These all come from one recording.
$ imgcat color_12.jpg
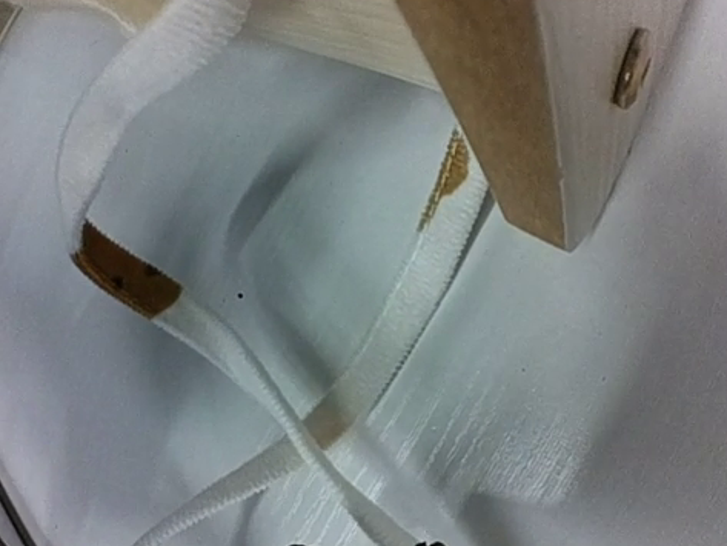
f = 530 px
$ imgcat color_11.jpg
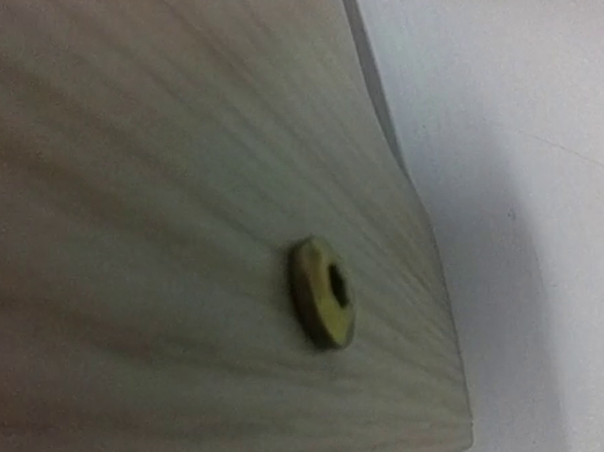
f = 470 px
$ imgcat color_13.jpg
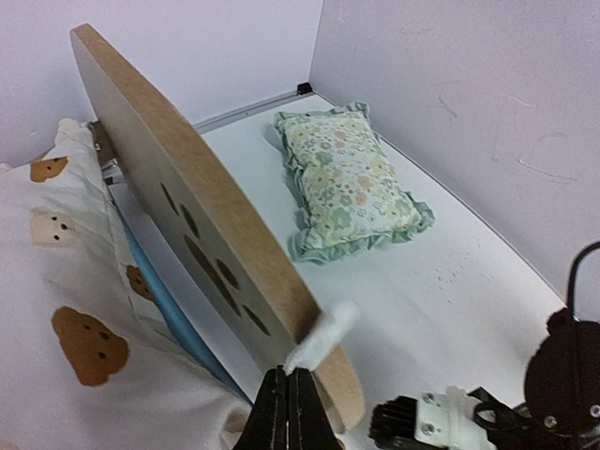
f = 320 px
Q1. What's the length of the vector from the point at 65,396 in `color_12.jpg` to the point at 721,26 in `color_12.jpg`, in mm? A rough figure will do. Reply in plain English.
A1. approx 250 mm

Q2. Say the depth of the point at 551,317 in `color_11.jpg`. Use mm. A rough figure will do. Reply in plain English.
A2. The point at 551,317 in `color_11.jpg` sits about 123 mm away.

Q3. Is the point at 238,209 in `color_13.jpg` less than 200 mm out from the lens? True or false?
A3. true

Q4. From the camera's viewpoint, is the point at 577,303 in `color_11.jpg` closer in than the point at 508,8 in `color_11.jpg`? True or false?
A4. true

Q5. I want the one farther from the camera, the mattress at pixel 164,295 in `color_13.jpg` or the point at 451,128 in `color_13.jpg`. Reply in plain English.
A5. It's the point at 451,128 in `color_13.jpg`.

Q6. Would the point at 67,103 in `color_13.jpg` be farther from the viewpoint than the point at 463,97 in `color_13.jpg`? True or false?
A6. false

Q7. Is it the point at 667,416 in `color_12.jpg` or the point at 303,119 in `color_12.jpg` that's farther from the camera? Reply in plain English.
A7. The point at 303,119 in `color_12.jpg` lies farther out.

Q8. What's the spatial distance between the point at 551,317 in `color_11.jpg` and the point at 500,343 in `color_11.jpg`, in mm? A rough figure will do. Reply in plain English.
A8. They're about 18 mm apart.

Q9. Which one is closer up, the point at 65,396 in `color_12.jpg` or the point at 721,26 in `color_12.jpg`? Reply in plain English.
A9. That would be the point at 721,26 in `color_12.jpg`.

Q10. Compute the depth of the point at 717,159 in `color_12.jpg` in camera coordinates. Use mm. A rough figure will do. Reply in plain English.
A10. Its depth is about 99 mm.

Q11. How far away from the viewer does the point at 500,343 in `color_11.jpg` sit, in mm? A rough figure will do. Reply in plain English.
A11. Its depth is about 126 mm.

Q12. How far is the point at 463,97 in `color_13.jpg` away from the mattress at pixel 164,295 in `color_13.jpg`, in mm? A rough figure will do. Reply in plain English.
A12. My estimate is 478 mm.

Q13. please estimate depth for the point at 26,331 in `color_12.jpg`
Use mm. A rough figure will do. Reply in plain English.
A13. Estimated at 209 mm.

